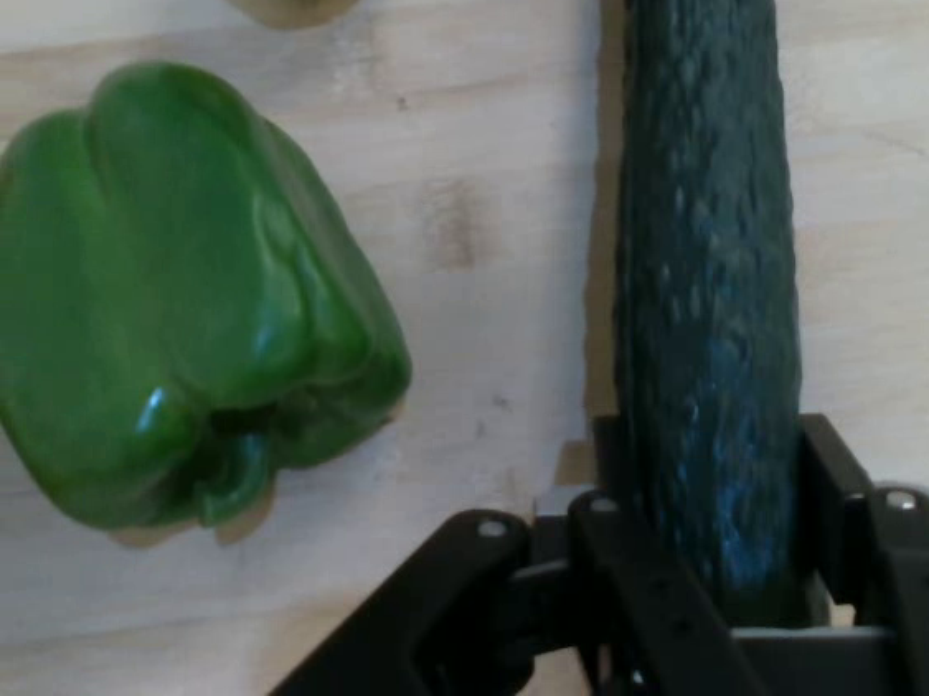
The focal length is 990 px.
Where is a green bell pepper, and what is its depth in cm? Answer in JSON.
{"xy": [182, 300], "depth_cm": 17.2}
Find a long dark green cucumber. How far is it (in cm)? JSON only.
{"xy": [708, 269], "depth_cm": 16.5}
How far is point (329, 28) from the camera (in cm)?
25.6
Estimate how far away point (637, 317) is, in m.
0.169
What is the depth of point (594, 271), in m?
0.237
